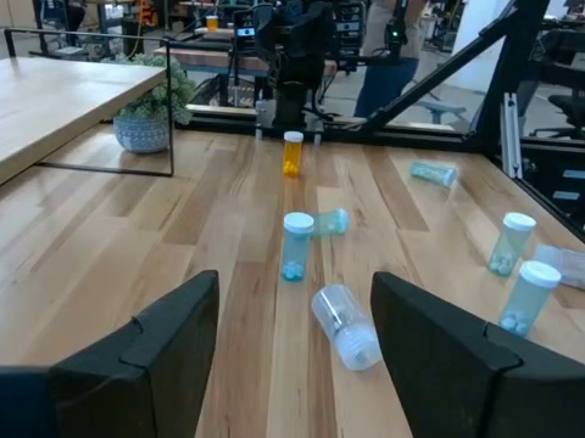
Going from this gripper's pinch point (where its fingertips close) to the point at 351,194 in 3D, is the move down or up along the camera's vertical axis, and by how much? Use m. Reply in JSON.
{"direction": "up", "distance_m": 0.054}

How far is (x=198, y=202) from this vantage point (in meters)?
0.489

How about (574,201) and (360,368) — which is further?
(574,201)

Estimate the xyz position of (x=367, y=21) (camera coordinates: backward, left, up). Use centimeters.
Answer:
(-54.4, -10.1, 26.9)

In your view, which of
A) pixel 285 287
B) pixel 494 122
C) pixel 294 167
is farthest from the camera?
pixel 494 122

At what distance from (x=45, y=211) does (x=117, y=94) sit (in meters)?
0.186

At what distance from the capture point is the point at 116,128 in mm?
585

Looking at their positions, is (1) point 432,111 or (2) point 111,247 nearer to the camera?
(2) point 111,247

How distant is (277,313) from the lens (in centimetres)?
33.4

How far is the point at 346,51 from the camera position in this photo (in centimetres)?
58.0

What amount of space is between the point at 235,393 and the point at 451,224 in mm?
353

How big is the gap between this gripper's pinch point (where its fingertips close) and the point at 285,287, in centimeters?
25.8

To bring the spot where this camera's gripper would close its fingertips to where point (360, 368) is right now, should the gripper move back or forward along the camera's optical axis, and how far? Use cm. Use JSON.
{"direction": "forward", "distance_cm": 17.8}

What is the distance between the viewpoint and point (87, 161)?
1.869 feet

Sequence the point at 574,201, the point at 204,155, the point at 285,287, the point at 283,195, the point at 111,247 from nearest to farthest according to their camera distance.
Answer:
the point at 285,287 < the point at 111,247 < the point at 283,195 < the point at 204,155 < the point at 574,201

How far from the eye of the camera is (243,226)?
0.449 m

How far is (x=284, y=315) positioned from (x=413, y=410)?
253 mm

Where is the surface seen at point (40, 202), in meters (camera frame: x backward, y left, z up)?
(-0.454, 0.303, 0.020)

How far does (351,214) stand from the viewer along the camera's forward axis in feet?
1.641

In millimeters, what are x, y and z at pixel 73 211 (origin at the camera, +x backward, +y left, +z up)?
(-442, 255, 9)

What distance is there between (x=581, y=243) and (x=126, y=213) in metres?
0.542

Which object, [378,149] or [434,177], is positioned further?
[378,149]

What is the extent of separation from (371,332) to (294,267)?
0.103 metres

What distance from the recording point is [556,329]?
35.2 centimetres

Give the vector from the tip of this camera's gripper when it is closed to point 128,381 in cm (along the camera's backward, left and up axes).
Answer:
(6.2, 2.3, 0.0)

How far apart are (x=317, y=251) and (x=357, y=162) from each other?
0.933ft

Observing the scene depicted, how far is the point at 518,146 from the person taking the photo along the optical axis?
2.218 feet
